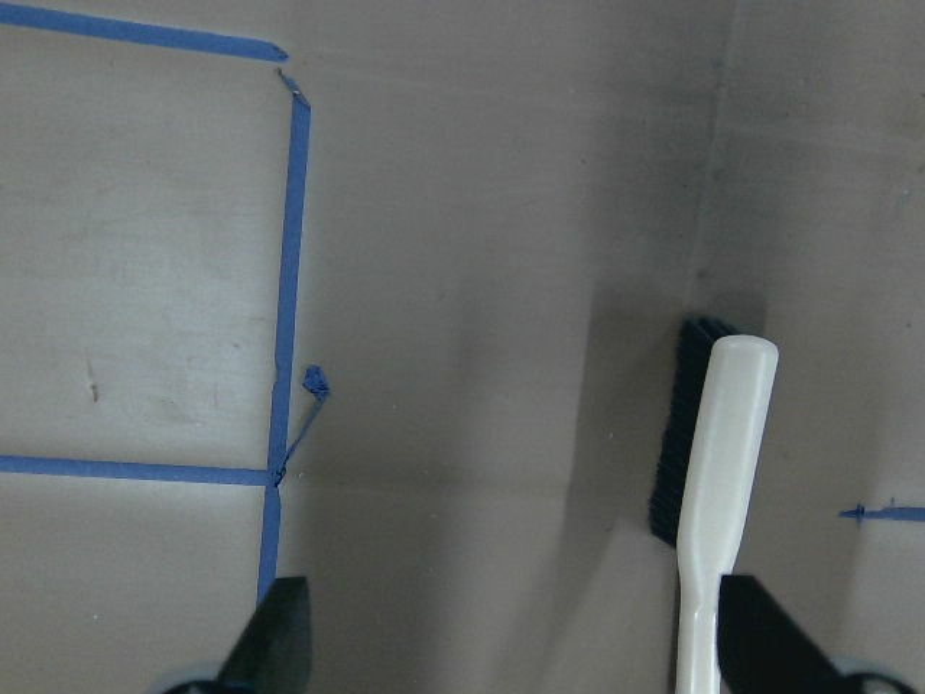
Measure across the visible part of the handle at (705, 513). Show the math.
Actual size ≈ 3.9 cm
Opposite edges: (682, 509), (744, 520)
Apparent size = √((744 - 682)² + (520 - 509)²) = 63 px
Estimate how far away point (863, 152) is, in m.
0.411
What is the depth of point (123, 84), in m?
0.350
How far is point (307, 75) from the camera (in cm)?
36.1
